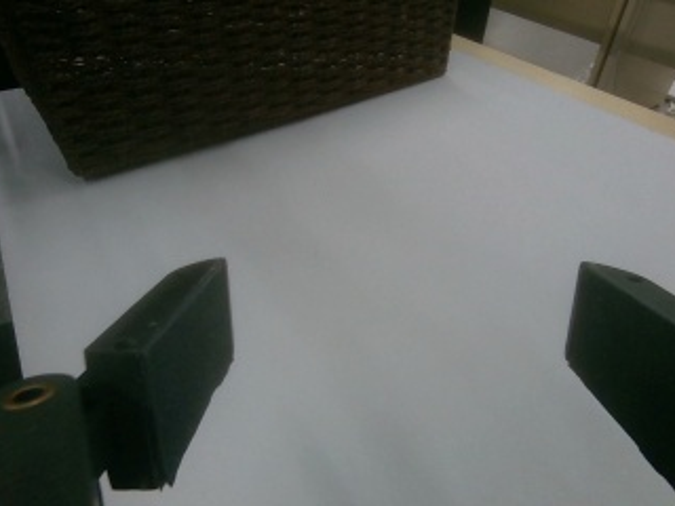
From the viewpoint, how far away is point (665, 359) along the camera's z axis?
72 mm

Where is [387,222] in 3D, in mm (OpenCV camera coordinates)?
(33, -20, 305)

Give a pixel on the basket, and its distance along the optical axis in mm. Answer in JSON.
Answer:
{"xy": [228, 72], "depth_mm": 354}

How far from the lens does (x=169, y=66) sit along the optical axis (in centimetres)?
32.7

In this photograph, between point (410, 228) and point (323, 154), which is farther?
point (323, 154)

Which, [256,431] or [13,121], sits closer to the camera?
[256,431]

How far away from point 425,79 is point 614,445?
15.44 inches

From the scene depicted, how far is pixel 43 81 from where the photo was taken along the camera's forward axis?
11.62 inches

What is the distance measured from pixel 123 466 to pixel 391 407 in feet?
0.51

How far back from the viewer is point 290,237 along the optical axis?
0.29 meters

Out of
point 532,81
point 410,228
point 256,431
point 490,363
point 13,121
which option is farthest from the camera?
point 532,81

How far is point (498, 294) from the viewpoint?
25.7cm

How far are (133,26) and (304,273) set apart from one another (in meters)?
0.20

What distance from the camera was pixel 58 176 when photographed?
35.2 centimetres

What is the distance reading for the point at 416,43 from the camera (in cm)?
44.8

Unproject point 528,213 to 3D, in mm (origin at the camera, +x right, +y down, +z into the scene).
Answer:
(132, -27, 312)

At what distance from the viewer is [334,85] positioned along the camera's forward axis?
41.5 cm

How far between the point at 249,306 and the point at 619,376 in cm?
19.7
